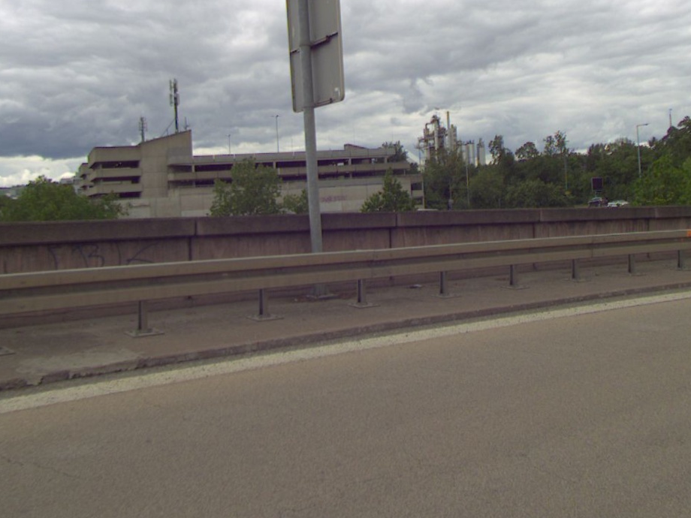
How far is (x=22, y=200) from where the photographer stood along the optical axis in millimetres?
56023

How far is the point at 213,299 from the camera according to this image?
8433mm

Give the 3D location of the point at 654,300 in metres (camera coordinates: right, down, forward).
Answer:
(3.76, 0.47, 9.36)

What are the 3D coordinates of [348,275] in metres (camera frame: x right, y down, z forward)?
(0.03, 0.16, 7.94)

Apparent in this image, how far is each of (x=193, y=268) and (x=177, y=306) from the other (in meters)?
1.49

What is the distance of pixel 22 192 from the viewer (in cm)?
5858

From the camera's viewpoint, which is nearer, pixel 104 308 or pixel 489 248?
pixel 104 308

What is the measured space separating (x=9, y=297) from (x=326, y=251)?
14.4ft

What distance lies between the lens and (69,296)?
6.04m

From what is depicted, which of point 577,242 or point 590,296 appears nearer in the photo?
point 590,296

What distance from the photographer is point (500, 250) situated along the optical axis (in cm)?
953

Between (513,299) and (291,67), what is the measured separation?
3888mm

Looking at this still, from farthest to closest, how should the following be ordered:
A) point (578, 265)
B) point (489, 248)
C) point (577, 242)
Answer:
point (578, 265), point (577, 242), point (489, 248)

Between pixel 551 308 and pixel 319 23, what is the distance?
419 centimetres

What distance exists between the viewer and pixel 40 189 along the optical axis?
166 ft

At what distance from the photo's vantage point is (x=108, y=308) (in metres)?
7.62

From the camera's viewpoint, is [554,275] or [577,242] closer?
[577,242]

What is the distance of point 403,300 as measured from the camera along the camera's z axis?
8742mm

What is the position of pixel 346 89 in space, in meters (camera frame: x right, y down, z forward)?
(0.01, -1.89, 8.55)

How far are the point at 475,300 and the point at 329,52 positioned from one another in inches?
129

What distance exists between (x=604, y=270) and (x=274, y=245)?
561 cm

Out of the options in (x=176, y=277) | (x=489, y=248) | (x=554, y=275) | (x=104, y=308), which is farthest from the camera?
(x=554, y=275)

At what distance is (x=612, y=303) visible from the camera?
361 inches
